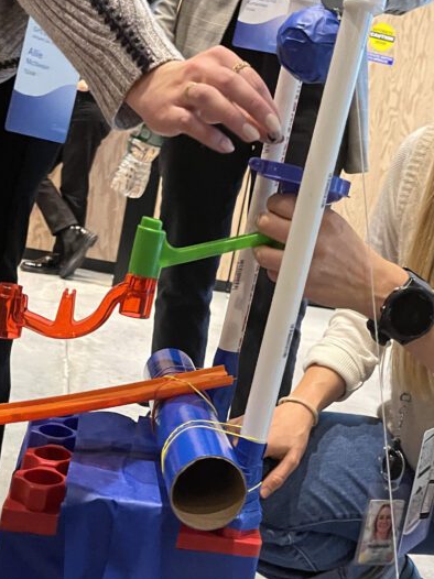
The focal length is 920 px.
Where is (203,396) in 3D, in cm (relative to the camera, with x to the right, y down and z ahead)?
(-1, 10, 85)

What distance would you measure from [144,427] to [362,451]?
58cm

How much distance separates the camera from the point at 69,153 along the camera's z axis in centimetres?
397

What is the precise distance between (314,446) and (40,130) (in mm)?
606

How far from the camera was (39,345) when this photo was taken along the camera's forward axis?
278 centimetres

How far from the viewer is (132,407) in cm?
196

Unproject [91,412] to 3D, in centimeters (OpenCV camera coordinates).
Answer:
(-12, 12, 91)

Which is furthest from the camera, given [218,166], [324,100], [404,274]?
[218,166]

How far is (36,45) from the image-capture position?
4.07 feet

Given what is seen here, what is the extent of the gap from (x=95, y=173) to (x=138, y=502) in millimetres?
3641

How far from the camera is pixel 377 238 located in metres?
1.55

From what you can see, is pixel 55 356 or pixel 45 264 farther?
pixel 45 264

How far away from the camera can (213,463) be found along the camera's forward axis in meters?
0.77

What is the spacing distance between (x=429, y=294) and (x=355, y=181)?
349 cm

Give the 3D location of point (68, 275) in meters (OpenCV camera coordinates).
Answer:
(-0.63, -0.06, 3.94)

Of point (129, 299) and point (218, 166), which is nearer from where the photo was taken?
point (129, 299)

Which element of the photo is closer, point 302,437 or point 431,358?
point 431,358

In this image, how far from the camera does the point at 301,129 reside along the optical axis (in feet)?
3.68

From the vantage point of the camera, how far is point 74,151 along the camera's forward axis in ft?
13.0

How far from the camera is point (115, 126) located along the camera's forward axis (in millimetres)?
873

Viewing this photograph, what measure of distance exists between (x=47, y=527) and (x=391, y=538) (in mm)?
644

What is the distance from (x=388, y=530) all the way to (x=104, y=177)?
323cm

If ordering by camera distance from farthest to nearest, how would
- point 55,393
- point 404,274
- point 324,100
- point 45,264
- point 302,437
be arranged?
point 45,264 → point 55,393 → point 302,437 → point 404,274 → point 324,100
